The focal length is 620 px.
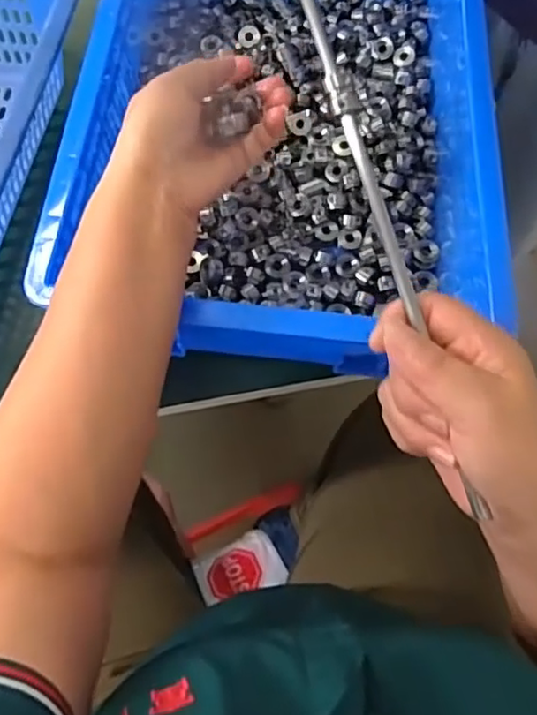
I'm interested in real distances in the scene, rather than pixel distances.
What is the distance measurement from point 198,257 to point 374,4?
31.7cm

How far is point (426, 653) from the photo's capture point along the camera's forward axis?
0.300 meters

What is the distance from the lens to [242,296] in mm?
478

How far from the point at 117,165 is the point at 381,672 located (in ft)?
0.895

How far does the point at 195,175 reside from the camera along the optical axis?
35.0 centimetres

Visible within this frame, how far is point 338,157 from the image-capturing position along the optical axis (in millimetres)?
503

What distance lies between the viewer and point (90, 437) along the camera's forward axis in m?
0.332

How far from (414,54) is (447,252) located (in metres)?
0.198

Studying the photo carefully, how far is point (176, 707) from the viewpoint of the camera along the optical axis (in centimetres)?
27.4

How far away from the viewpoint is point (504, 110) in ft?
2.257

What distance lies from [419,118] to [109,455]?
0.373 metres

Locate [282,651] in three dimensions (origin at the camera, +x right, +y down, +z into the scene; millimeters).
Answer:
(4, 120, 302)

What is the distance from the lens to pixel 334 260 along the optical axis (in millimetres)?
491

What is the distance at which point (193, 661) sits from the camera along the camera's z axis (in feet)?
0.973

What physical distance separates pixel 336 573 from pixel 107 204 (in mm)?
467

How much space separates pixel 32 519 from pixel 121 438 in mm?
58

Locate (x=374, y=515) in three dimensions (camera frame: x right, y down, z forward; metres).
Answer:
(0.103, 0.147, 0.682)

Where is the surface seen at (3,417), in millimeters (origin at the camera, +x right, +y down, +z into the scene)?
(-140, 27, 330)
